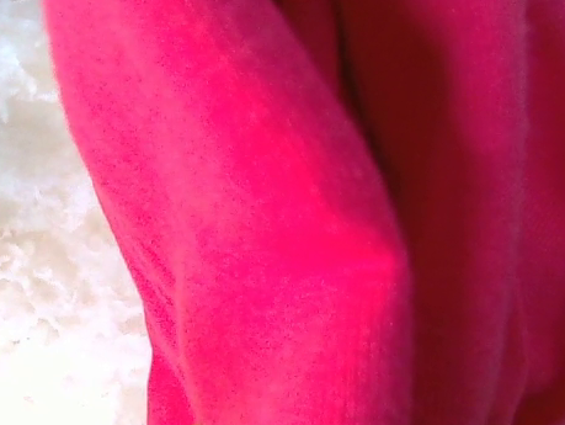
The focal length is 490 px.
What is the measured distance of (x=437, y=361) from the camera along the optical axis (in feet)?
0.20

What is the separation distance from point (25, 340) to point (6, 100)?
0.17m

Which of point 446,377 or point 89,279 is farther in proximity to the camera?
point 89,279

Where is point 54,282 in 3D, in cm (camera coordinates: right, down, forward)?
(-14.9, 4.6, 32.2)

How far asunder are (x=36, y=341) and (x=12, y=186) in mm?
107

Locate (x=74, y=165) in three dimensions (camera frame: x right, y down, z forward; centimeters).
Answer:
(-13.9, -3.1, 33.5)

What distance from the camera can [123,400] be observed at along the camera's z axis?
0.30 metres

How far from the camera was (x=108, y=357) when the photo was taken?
1.006 ft

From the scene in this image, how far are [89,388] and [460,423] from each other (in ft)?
0.97

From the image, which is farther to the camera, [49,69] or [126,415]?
[49,69]

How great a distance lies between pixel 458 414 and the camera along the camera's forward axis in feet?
0.20

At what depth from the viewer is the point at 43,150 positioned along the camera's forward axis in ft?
1.12

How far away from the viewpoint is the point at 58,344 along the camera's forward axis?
314 millimetres

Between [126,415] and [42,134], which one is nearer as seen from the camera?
[126,415]

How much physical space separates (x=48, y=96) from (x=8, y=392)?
200mm

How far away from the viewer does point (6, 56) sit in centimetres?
35.9

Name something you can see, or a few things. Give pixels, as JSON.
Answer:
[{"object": "crimson-pink t-shirt", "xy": [321, 190]}]

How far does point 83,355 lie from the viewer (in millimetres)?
310
